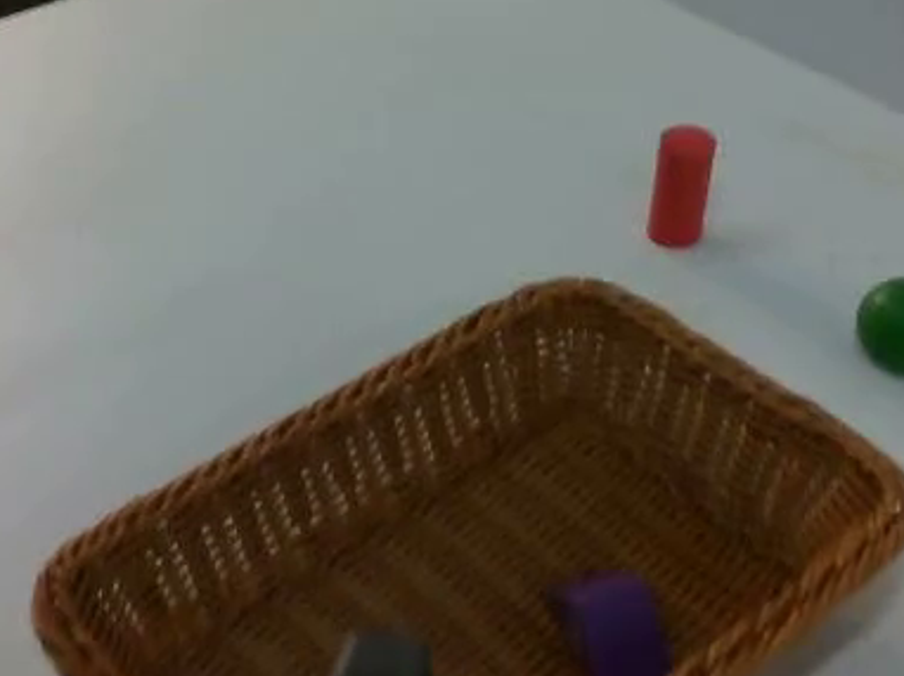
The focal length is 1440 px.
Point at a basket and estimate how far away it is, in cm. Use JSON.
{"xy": [566, 436], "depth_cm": 64.7}
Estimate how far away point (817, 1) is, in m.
0.907
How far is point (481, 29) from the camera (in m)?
0.976
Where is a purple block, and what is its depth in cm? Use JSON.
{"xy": [609, 613], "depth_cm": 52.9}
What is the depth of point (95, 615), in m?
0.524
